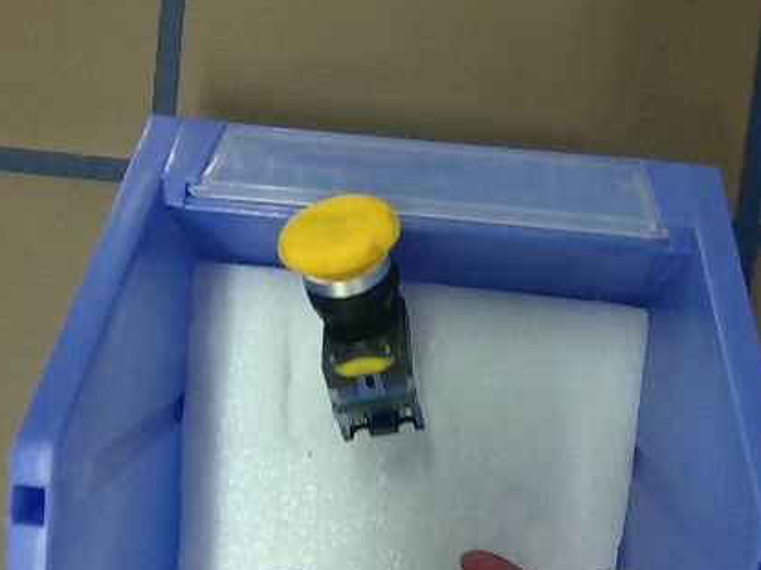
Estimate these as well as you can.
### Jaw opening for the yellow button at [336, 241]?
I'd estimate 35 millimeters.

